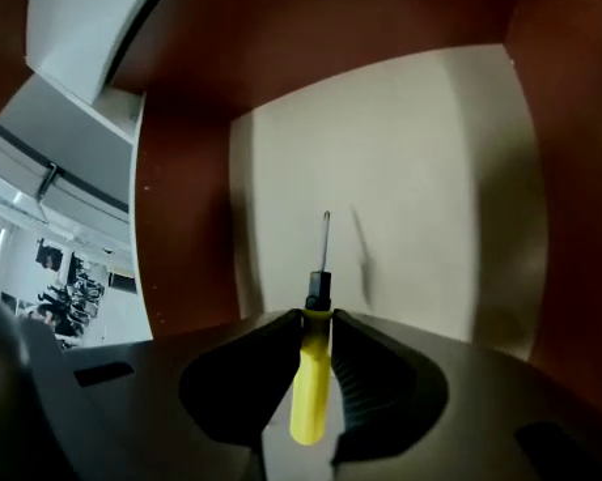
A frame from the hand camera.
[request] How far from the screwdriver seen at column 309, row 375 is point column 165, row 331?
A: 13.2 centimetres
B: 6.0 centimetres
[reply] A: 13.2 centimetres
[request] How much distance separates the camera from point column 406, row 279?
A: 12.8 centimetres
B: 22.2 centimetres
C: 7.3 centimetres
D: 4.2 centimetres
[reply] A: 12.8 centimetres
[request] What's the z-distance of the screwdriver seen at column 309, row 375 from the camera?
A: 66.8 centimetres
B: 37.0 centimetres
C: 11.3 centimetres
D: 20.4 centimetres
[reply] C: 11.3 centimetres
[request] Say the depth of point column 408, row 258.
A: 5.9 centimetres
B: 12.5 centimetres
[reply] B: 12.5 centimetres
